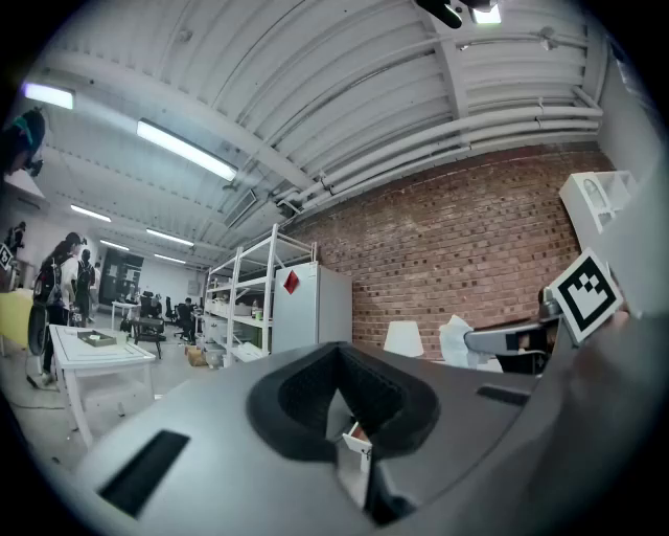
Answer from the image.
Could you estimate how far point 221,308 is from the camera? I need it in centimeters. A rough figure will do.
About 216 centimeters from the camera.
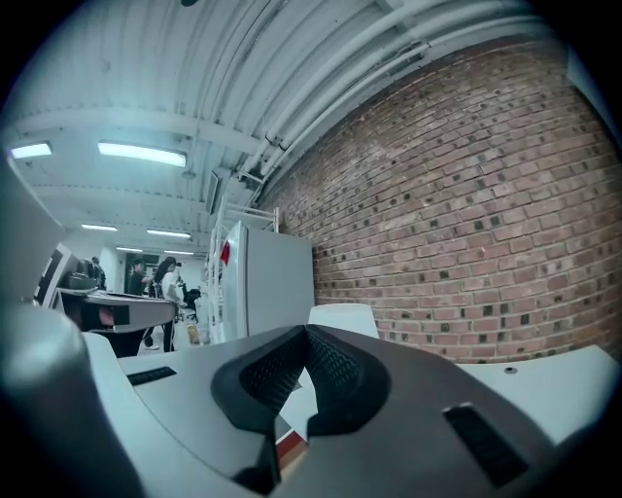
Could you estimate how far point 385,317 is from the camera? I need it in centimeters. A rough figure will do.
About 70 centimeters from the camera.
